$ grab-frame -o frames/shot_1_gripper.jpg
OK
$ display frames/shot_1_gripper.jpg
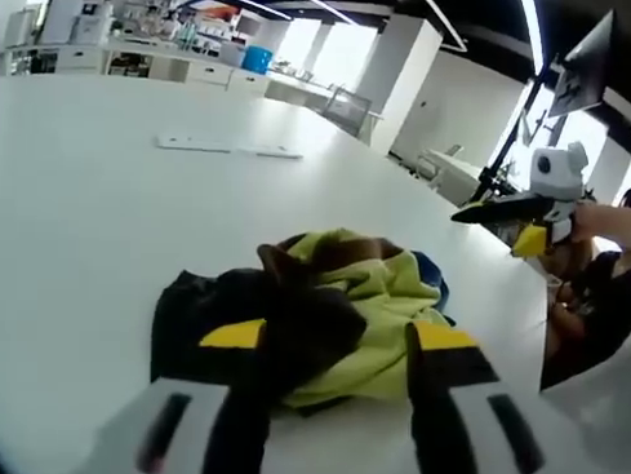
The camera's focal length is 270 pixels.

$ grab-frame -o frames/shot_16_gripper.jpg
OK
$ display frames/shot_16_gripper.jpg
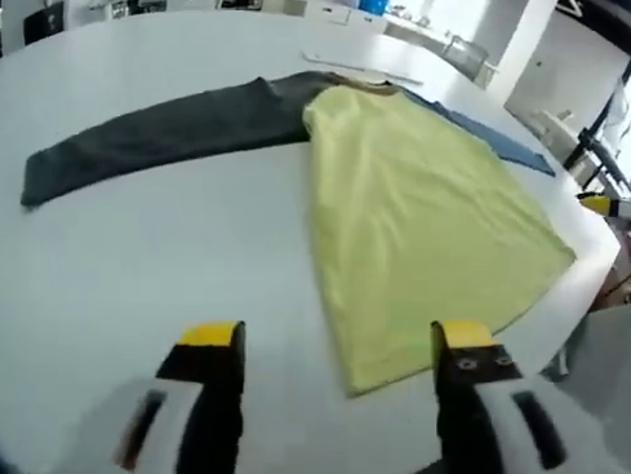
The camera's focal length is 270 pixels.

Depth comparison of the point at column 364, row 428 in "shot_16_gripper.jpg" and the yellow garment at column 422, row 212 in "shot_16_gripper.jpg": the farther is the yellow garment at column 422, row 212 in "shot_16_gripper.jpg".
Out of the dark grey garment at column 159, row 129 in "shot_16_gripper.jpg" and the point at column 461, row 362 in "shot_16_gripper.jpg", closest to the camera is the point at column 461, row 362 in "shot_16_gripper.jpg".
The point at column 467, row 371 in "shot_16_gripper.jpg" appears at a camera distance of 70 mm.
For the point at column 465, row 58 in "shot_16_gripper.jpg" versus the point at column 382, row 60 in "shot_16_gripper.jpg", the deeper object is the point at column 465, row 58 in "shot_16_gripper.jpg".
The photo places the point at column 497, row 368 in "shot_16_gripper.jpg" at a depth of 67 mm.
